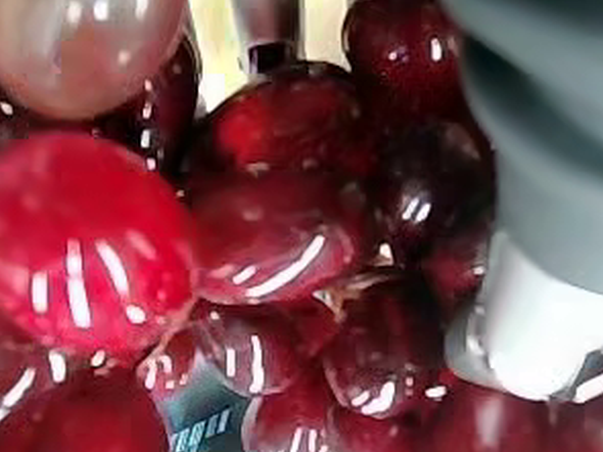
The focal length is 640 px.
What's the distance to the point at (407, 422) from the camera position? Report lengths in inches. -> approximately 4.6 inches
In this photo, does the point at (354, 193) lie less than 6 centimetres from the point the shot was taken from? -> no
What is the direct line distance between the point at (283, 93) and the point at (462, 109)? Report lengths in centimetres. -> approximately 3.3 centimetres
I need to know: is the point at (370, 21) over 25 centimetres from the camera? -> no
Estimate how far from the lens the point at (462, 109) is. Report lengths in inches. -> approximately 4.7 inches
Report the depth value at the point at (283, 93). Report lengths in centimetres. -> approximately 11.5 centimetres
